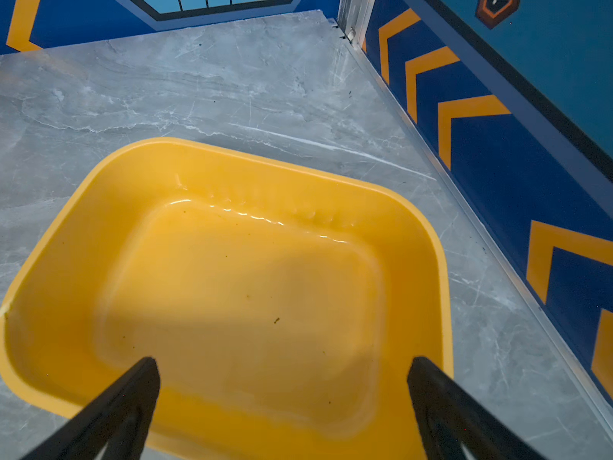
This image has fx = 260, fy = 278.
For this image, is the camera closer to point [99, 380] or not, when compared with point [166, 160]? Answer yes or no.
yes

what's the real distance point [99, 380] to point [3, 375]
4.6 cm

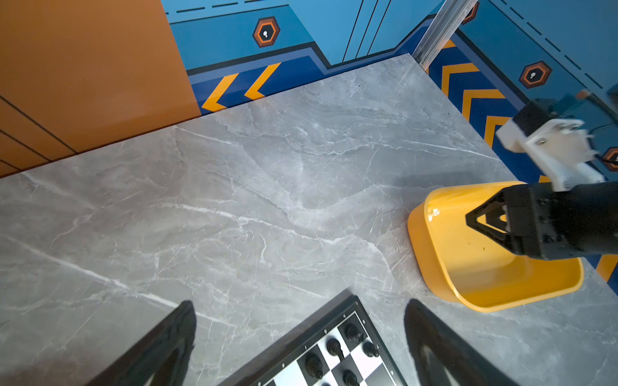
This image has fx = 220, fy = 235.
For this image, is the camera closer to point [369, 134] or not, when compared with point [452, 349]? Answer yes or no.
no

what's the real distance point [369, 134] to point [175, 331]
43.8 cm

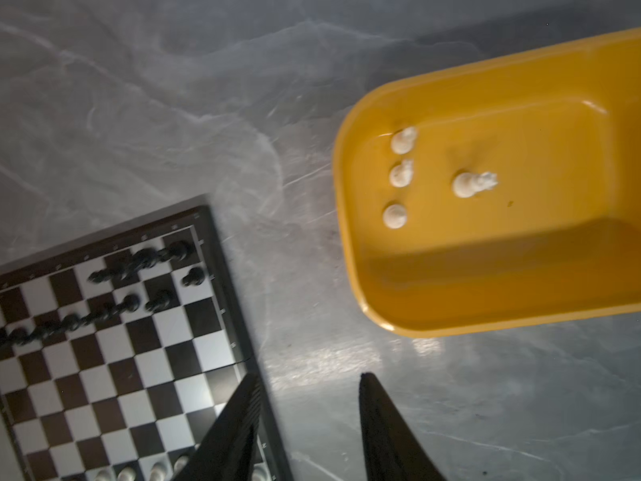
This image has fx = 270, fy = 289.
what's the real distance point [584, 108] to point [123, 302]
43.4 cm

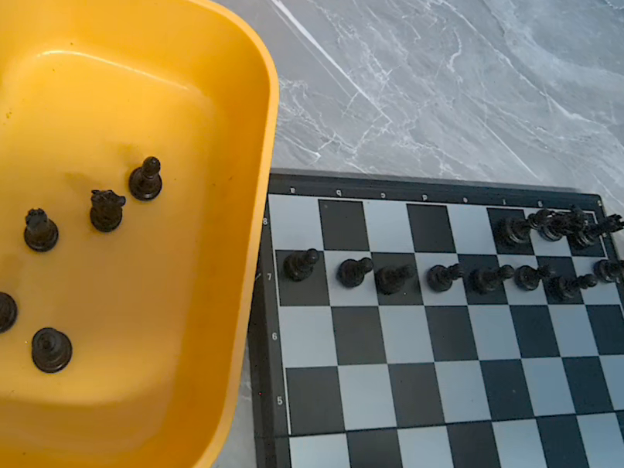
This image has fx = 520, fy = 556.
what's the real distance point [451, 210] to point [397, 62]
12.3 cm

